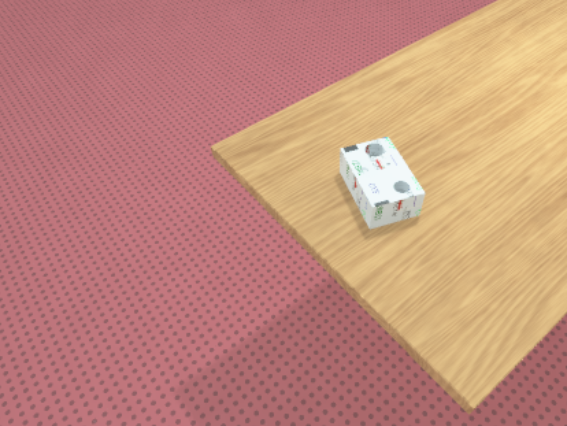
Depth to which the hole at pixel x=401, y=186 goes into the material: 19 millimeters
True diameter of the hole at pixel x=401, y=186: 27 millimeters
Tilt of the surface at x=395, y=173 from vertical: 90°
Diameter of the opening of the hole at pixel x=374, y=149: 35 millimeters
